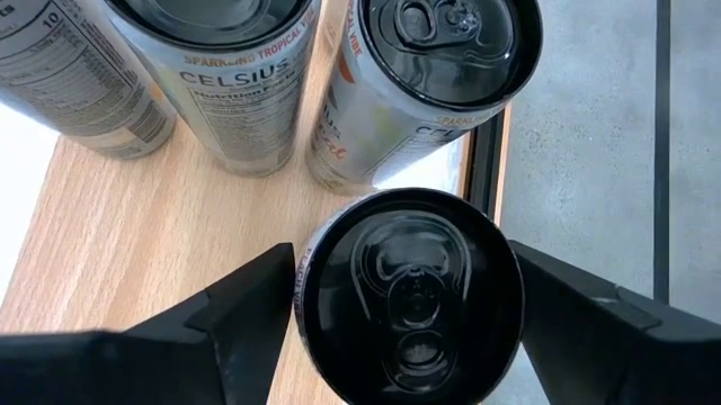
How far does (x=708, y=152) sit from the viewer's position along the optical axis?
1.35 m

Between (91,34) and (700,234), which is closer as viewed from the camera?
(91,34)

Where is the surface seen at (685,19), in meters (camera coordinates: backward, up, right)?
(-1.419, 0.716, 1.292)

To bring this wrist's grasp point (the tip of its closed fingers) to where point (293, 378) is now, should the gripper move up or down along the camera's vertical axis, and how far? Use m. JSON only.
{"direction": "down", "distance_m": 0.090}

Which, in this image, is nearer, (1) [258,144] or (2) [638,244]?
(1) [258,144]

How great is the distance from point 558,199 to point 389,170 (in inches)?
47.46

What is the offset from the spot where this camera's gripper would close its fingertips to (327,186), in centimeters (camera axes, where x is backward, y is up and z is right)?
(-11.9, 2.8, -2.9)

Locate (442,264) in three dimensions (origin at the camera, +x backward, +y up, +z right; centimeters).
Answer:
(-8.8, -1.5, 2.1)

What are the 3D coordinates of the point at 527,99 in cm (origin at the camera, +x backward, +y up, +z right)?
(-120.6, 34.1, 57.0)

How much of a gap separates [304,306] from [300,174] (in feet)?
0.54

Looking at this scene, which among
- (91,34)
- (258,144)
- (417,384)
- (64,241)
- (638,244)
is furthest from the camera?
(638,244)

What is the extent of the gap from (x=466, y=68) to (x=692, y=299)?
65.47 inches

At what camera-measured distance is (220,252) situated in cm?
22.3

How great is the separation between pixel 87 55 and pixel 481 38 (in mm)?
134

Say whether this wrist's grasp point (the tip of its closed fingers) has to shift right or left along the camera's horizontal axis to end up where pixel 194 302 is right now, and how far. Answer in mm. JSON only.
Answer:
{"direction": "left", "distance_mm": 41}

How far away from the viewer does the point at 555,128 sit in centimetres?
121.6

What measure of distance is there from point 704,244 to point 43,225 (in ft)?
5.88

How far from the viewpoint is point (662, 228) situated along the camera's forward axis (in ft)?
4.14

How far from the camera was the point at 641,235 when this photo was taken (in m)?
1.24

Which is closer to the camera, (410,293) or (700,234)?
(410,293)

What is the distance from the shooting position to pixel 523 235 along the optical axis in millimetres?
1145

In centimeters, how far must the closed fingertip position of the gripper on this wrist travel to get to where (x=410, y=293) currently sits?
2.4

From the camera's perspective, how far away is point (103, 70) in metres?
0.14

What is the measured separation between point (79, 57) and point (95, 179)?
0.11 meters

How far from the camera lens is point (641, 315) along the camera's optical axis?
2.49 inches

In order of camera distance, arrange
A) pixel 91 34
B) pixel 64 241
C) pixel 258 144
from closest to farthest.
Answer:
pixel 91 34
pixel 258 144
pixel 64 241

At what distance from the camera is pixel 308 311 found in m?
0.08
